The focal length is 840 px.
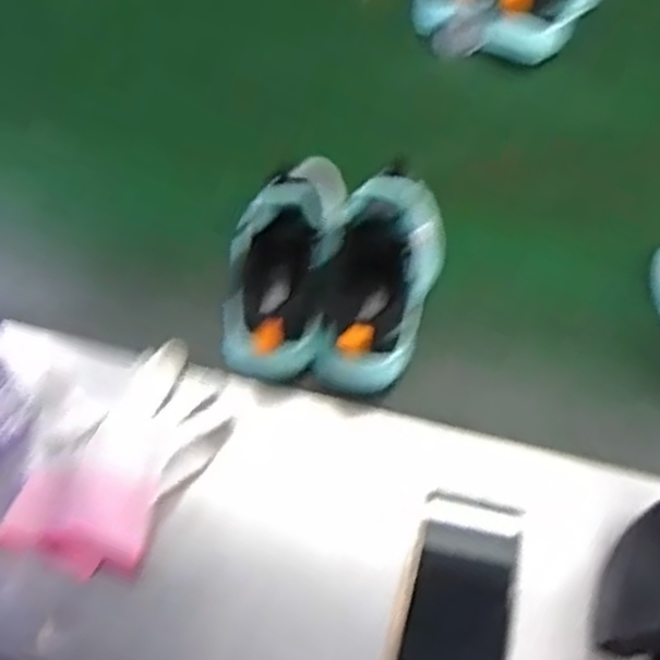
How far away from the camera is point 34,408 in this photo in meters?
0.633

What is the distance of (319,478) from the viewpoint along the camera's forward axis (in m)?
0.619

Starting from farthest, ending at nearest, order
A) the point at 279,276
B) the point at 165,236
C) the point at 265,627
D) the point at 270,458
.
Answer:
the point at 165,236
the point at 279,276
the point at 270,458
the point at 265,627

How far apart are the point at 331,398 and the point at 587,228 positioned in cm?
31.9

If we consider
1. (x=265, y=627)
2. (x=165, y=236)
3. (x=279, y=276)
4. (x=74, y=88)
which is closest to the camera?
(x=265, y=627)

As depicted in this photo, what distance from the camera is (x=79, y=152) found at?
0.809 metres

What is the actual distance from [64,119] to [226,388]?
12.51 inches

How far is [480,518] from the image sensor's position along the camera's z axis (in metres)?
0.605

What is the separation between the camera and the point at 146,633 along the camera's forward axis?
0.566 metres

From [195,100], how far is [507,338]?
405mm

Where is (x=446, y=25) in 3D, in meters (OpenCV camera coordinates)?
(0.123, -0.320, 0.881)

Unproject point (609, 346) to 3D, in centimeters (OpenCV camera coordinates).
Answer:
(25.9, 1.5, 77.4)

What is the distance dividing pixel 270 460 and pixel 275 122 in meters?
0.452

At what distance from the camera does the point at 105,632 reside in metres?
0.570

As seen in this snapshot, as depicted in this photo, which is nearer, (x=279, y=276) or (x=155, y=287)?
(x=279, y=276)

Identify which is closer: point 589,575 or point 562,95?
point 589,575

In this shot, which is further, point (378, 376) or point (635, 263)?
point (635, 263)

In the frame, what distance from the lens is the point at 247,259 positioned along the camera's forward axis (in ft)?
2.215

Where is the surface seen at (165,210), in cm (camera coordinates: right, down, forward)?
(-17.5, -12.8, 89.9)

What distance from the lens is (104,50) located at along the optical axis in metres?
0.796

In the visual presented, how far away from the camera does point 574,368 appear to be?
786 mm

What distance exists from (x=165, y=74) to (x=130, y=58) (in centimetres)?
4.3

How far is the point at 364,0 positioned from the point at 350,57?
0.242 ft
